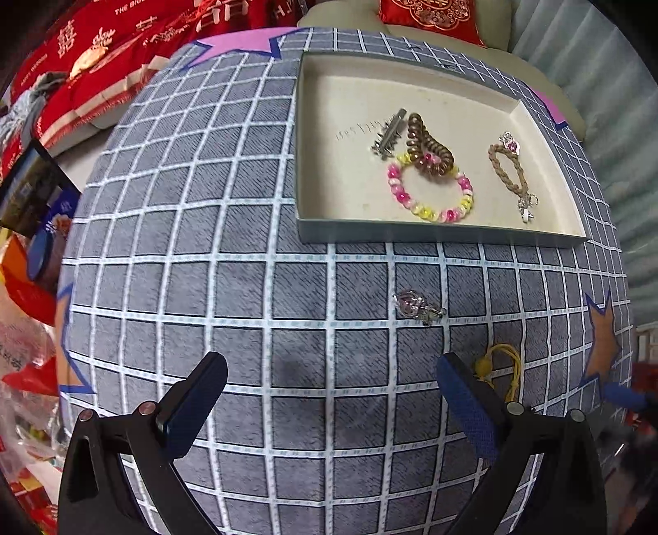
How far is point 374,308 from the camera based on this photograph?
0.522 feet

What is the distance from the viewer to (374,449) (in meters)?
0.137

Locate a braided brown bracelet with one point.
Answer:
[507,166]

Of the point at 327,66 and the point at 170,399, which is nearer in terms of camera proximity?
the point at 170,399

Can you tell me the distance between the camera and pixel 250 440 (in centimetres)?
13.4

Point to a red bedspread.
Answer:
(130, 67)

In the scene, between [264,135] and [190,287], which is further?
[264,135]

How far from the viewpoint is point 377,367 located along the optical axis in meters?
0.149

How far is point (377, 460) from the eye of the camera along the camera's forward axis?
0.444ft

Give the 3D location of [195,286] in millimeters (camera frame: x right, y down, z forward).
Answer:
(-91, 4, 154)

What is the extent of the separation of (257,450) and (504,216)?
0.867ft

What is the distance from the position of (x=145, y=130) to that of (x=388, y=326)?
0.309m

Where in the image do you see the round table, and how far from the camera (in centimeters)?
(206, 246), 15.9 centimeters

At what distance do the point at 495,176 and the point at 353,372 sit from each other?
21.6 centimetres

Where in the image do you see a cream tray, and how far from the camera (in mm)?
[320,206], 169 mm

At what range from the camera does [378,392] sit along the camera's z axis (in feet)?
0.481

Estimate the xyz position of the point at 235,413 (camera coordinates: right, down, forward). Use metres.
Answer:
(-0.061, 0.084, 0.137)

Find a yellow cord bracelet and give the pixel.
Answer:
(500, 366)

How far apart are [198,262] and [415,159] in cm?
17.4

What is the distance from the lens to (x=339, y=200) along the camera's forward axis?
17.1 cm

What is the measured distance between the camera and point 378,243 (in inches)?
6.69

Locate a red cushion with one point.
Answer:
(431, 16)

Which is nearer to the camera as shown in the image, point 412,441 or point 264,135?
point 412,441
